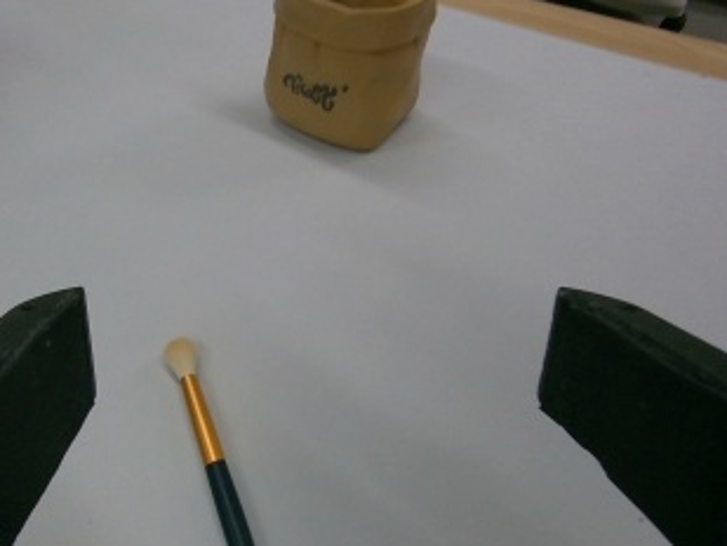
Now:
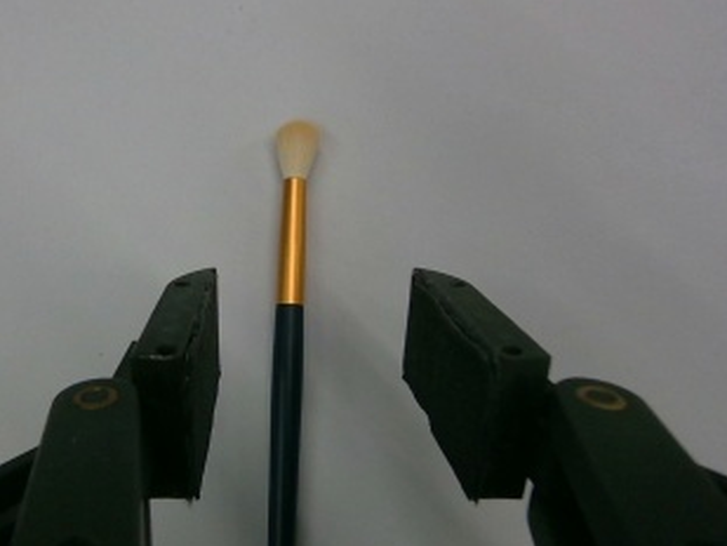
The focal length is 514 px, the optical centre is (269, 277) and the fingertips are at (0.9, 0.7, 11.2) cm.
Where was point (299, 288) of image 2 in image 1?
[218, 448]
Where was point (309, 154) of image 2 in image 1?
[192, 358]
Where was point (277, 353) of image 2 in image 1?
[218, 504]
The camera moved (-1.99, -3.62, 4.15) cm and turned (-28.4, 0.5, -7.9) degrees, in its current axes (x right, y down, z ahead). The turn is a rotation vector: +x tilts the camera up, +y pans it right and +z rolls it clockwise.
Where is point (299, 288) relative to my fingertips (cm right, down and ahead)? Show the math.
Same point in image 1: (218, 448)
Lens distortion: small
Corrected for the turn = (218, 448) rotated by (28.4, -0.5, 7.9) degrees = (210, 179)
Disparity in y = 179 − 288 = -109 px
Pixels from centre = 179 − 277 = -98 px
Depth = (focal length × move down − pixels from centre × move ahead) / disparity = (514 × (-3.62) − (-98) × 4.15) / (-109) = (-1860.68 − (-406.7)) / (-109) = -1453.98 / (-109) = 13.3 cm
Right of the camera = (x − centre x) × depth / focal length = (299 − 269) × 13.3 / 514 = 0.8 cm
Down from the camera = (y − centre y) × depth / focal length = (288 − 277) × 13.3 / 514 = 0.3 cm
Offset = (right, down, depth) − fingertips = (0.8, 0.3, 13.3) − (0.9, 0.7, 11.2) = (-0.1, -0.4, 2.1) cm
Between the fingers? no
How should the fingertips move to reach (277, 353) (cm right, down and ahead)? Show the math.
Same point in image 1: (218, 504)
Lens distortion: small
Corrected for the turn = (218, 504) rotated by (28.4, -0.5, 7.9) degrees = (206, 228)
Disparity in y = 228 − 353 = -125 px
Pixels from centre = 228 − 277 = -49 px
Depth = (focal length × move down − pixels from centre × move ahead) / disparity = (514 × (-3.62) − (-49) × 4.15) / (-125) = (-1860.68 − (-203.35)) / (-125) = -1657.33 / (-125) = 13.3 cm
Right of the camera = (x − centre x) × depth / focal length = (277 − 269) × 13.3 / 514 = 0.2 cm
Down from the camera = (y − centre y) × depth / focal length = (353 − 277) × 13.3 / 514 = 2.0 cm
Offset = (right, down, depth) − fingertips = (0.2, 2.0, 13.3) − (0.9, 0.7, 11.2) = (-0.7, 1.3, 2.1) cm
Between the fingers? no
